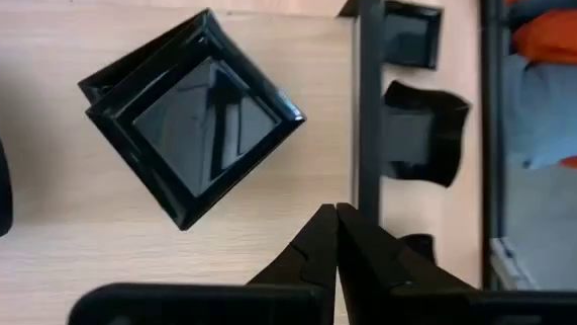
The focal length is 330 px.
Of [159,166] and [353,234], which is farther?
[159,166]

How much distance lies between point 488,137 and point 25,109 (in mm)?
392

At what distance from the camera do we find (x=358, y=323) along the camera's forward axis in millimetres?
69

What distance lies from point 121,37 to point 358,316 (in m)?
0.16

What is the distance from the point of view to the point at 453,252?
13.84 inches

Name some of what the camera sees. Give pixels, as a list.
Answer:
- square plate (195, 116)

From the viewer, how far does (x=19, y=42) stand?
0.15 meters

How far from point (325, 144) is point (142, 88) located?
0.299ft

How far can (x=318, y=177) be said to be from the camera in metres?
0.17

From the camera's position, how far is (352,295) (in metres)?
0.07

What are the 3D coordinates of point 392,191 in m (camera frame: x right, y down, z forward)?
(0.107, 0.030, 0.335)

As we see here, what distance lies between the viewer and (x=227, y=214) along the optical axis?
0.17 metres

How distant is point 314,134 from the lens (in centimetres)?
17.2

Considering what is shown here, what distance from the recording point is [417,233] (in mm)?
344

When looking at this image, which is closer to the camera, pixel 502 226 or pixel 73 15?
pixel 73 15

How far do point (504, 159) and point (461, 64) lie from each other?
11.5 centimetres

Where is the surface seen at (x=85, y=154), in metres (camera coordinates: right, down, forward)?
(-0.096, -0.004, 0.155)

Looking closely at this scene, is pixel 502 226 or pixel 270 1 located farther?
pixel 502 226
